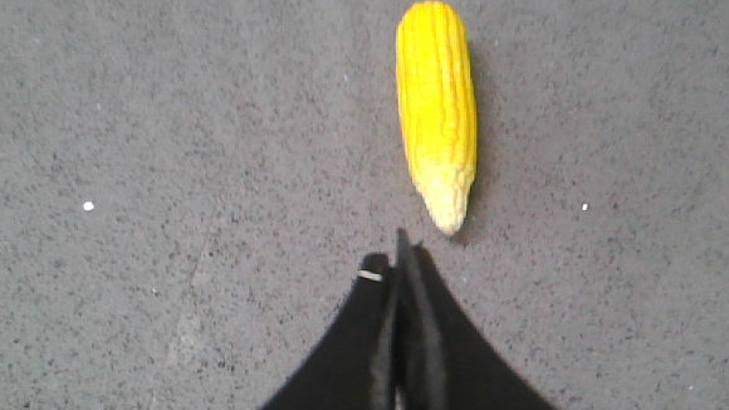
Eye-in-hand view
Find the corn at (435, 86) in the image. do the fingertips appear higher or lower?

lower

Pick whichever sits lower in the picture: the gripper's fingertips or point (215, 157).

the gripper's fingertips

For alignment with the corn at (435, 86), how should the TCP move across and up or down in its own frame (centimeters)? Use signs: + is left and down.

-2.4, 3.7

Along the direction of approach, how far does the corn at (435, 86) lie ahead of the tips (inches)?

10.5

